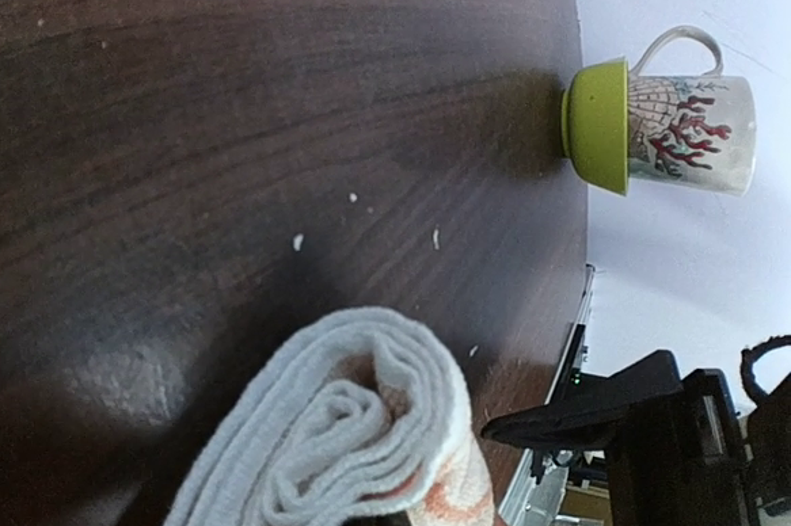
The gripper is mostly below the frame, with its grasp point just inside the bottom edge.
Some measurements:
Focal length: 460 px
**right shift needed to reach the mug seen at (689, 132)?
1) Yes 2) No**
1

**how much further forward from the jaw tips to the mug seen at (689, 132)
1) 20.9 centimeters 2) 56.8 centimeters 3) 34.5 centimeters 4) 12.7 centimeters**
1

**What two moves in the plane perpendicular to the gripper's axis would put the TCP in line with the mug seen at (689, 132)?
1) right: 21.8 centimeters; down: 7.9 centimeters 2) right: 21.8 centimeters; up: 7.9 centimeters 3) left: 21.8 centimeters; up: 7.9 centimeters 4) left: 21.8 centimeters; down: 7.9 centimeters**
2

